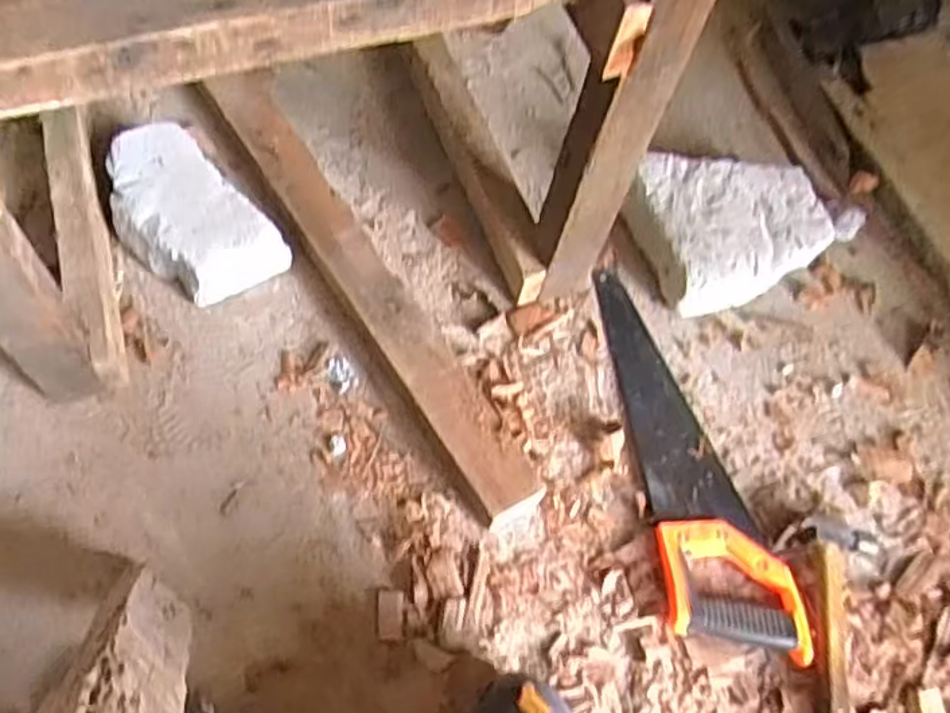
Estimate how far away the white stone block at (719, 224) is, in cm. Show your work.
Endpoints: (631, 234), (845, 234)
Physical size ~ 24.0 cm
Apparent size = 845 - 631 = 214 px
Focal length ~ 810 px
Depth = focal length * physical size / apparent size = 810 * 24.0 / 214 = 90.8 cm
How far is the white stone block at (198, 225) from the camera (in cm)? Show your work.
Endpoints: (117, 133), (259, 286)
Physical size ~ 22.5 cm
Apparent size = sqrt((259 - 117)**2 + (286 - 133)**2) = 209 px
Depth = focal length * physical size / apparent size = 810 * 22.5 / 209 = 87.2 cm
